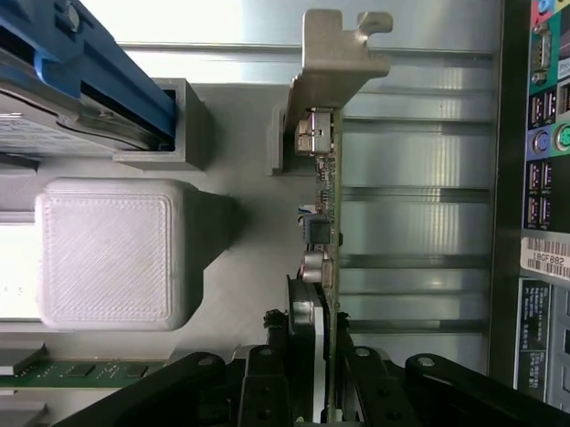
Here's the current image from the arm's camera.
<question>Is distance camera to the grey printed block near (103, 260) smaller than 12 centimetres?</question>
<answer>yes</answer>
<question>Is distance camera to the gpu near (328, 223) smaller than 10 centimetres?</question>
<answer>no</answer>
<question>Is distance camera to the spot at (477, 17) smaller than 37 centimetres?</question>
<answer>yes</answer>
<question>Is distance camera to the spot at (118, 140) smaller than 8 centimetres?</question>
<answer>no</answer>
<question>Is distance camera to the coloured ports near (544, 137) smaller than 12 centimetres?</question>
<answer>no</answer>
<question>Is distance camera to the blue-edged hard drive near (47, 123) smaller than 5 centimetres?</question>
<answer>no</answer>
